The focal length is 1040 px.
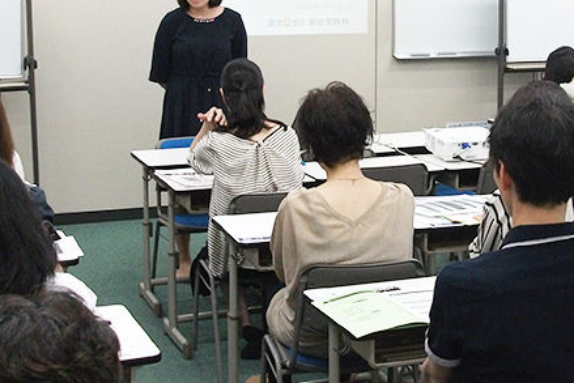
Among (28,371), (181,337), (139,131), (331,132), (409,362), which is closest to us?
(28,371)

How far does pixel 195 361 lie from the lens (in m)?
4.48

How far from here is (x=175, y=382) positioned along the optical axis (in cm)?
425

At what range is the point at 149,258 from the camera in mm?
5306

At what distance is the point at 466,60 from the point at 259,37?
5.31 ft

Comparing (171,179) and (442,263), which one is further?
(442,263)

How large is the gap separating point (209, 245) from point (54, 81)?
316 centimetres

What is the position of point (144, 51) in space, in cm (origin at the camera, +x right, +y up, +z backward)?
(-95, 94, -700)

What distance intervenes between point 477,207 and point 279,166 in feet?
2.70

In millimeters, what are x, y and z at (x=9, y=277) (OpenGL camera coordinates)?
(-543, -168, -2097)

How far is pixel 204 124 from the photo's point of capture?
15.5ft

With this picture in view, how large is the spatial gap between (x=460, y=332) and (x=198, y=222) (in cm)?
282

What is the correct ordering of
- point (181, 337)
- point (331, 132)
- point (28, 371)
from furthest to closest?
1. point (181, 337)
2. point (331, 132)
3. point (28, 371)

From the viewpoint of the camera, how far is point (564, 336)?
2123mm

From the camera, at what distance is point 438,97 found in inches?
302

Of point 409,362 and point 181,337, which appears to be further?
point 181,337

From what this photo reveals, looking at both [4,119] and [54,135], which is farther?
[54,135]

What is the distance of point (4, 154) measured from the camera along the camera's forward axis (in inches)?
125

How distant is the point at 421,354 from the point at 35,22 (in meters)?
4.76

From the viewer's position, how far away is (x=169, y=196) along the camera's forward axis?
473cm

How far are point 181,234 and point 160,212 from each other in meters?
0.27

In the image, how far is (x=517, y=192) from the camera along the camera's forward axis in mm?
2215

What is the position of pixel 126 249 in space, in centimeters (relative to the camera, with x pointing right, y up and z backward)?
(-96, -34, -636)
